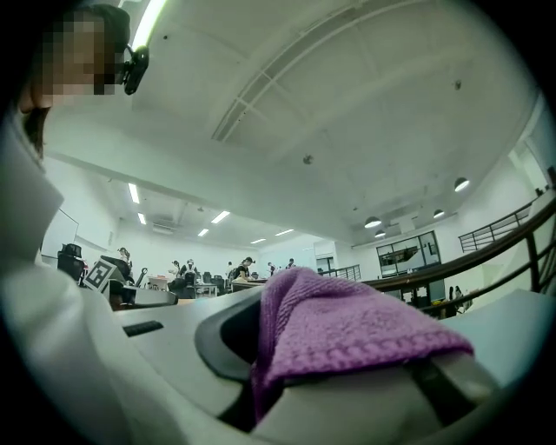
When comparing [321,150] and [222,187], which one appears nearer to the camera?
[222,187]

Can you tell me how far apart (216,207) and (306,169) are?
2.257m

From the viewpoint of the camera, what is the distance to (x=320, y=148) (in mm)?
2524

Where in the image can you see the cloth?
(347,335)

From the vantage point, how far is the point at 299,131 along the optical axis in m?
2.224

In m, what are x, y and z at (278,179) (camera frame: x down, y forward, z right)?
(-0.955, 3.029, 0.015)

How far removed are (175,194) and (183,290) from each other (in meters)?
1.583

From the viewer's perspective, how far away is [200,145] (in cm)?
189.6

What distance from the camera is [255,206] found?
2.405 metres

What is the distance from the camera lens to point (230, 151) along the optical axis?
229.1cm

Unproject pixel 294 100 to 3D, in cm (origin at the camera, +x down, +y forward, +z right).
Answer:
(-193.6, 168.6, 26.4)

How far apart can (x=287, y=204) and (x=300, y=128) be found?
5.376 feet

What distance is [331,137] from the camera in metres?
2.275

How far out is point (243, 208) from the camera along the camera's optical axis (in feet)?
7.237

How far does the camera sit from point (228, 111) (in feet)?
5.456

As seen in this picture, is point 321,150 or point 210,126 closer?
point 210,126

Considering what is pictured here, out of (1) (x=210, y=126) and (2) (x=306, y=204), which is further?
(2) (x=306, y=204)

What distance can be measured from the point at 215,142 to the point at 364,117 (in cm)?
280.9
